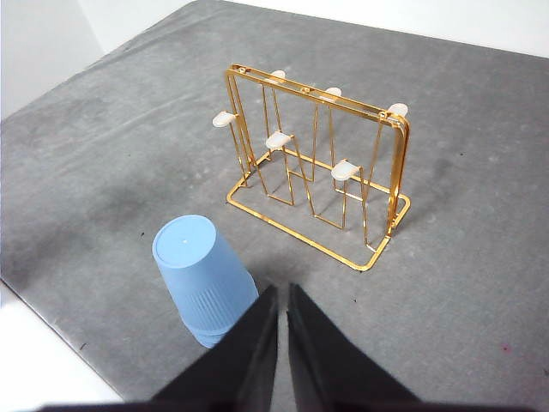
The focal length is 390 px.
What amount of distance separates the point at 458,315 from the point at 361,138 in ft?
0.982

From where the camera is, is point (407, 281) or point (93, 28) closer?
point (407, 281)

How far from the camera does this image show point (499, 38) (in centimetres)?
69.2

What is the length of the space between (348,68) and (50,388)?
66.7cm

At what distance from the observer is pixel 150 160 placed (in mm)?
637

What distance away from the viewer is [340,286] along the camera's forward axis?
0.446 meters

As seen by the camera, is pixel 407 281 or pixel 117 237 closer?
pixel 407 281

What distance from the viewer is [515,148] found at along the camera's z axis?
542 millimetres

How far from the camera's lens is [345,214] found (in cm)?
46.7

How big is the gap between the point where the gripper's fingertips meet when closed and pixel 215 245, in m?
0.139

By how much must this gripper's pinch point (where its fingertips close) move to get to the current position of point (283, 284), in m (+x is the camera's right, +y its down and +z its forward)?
(0.002, 0.065, 0.335)

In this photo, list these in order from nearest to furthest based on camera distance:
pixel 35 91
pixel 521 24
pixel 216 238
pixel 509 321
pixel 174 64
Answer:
pixel 216 238 → pixel 509 321 → pixel 521 24 → pixel 174 64 → pixel 35 91

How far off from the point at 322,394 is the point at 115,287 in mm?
475

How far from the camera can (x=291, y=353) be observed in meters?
0.117

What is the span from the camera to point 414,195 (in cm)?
51.6

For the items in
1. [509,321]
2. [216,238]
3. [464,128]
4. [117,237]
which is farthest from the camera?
[464,128]

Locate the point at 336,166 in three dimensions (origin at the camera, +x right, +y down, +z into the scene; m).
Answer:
(0.053, -0.036, 0.368)

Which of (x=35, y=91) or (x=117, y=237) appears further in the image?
(x=35, y=91)

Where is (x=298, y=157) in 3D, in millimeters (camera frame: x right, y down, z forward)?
(27, -71, 583)

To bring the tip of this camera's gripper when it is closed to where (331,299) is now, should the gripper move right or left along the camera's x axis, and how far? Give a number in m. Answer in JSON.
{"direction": "right", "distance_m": 0.056}

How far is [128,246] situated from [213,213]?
0.122m

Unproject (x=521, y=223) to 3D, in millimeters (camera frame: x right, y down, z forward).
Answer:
(288, 23, 465)

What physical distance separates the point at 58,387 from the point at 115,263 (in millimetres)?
154

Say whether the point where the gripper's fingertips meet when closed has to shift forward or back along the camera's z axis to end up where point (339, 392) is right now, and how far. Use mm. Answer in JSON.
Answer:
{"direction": "back", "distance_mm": 55}

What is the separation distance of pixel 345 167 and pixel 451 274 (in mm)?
187

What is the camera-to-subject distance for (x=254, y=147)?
2.048 ft

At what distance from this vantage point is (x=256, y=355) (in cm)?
8.1
